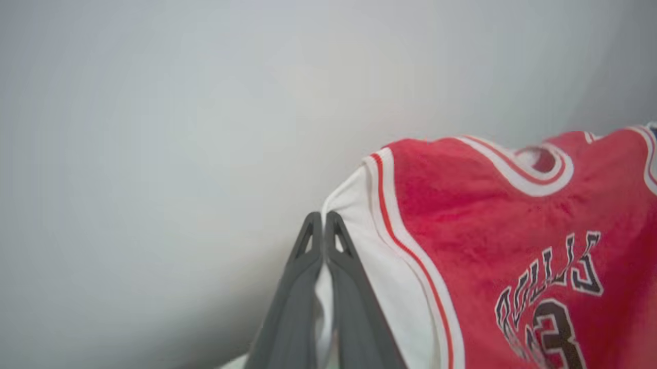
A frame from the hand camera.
Point [477, 129]: more than 20 centimeters from the lens or not? (yes/no)

yes

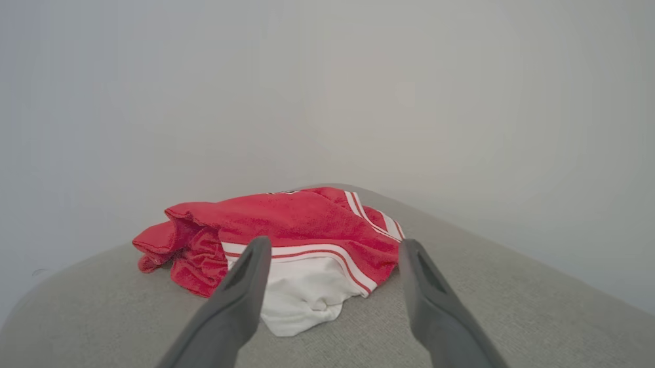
Point [556, 24]: more than 18 centimeters from the lens or not? (yes/no)

yes

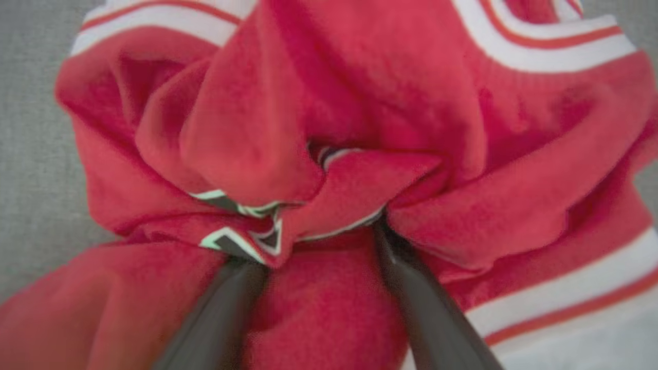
Point [204, 324]: more than 2.5 centimeters from the lens or not? (yes/no)

yes

